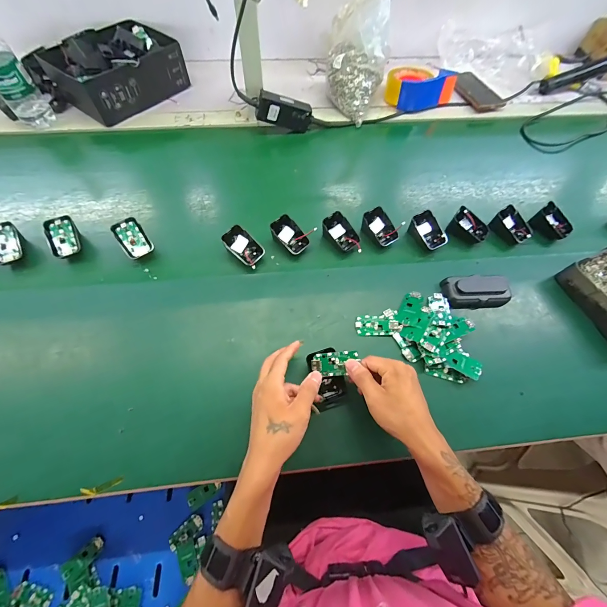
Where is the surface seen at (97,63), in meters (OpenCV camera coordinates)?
(-0.442, -0.515, 0.651)

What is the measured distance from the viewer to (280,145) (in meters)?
0.73

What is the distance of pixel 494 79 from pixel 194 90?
31.03 inches

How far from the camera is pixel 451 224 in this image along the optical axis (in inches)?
21.92

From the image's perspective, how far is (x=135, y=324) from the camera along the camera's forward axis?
475mm

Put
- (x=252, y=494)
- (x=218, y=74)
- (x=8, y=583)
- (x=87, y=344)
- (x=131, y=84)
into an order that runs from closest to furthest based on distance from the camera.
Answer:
1. (x=252, y=494)
2. (x=87, y=344)
3. (x=8, y=583)
4. (x=131, y=84)
5. (x=218, y=74)

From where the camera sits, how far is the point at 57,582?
508mm

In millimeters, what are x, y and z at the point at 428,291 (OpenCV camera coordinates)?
(211, -20, 511)

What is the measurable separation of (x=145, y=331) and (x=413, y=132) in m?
0.80

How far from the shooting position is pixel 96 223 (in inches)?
22.00

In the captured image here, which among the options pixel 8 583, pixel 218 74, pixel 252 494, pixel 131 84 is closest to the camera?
pixel 252 494

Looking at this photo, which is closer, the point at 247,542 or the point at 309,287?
the point at 247,542

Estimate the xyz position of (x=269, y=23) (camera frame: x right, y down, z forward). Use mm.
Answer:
(-110, -918, 995)

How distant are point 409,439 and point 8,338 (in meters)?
0.57

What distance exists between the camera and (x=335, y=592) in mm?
343

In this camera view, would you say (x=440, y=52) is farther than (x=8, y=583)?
Yes

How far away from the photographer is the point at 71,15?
75.9 cm

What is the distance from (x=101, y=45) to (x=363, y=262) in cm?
77.3

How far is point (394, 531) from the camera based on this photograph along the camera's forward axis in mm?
460

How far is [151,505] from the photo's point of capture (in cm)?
56.3

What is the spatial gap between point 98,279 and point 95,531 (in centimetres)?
45.2

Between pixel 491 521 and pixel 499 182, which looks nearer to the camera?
pixel 491 521

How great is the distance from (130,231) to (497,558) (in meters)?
0.65
